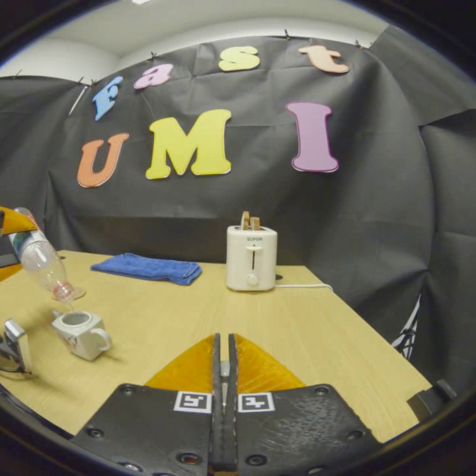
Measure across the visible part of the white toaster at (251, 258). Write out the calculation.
Actual size ≈ 12.3 cm
Endpoints: (226, 257), (275, 259)
Size in pixels = sqrt((275 - 226)^2 + (259 - 257)^2) = 49 px
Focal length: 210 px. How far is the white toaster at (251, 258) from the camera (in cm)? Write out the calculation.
Distance from the camera = focal length * actual size / size in pixels = 210 * 12.3 / 49 = 52.7 cm
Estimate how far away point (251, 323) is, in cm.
35.7
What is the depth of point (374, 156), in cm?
53.4
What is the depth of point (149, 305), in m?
0.416
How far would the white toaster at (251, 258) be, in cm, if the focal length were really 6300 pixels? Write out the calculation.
Distance from the camera = focal length * actual size / size in pixels = 6300 * 12.3 / 49 = 1581.4 cm
